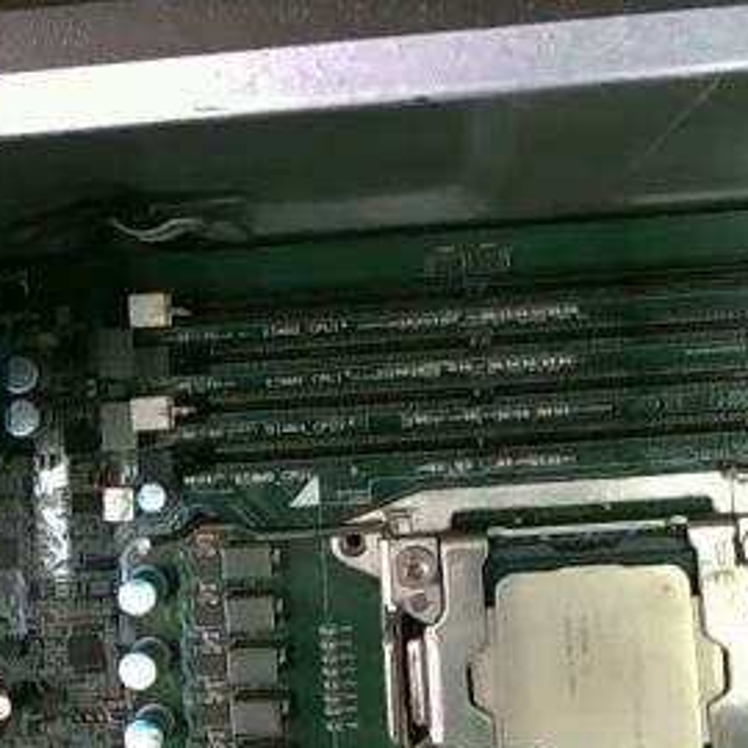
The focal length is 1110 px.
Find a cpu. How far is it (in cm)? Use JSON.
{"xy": [588, 671], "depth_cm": 21.4}
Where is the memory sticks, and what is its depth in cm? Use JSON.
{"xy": [497, 378], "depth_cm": 22.6}
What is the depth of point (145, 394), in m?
0.233
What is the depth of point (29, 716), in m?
0.230
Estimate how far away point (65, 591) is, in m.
0.231
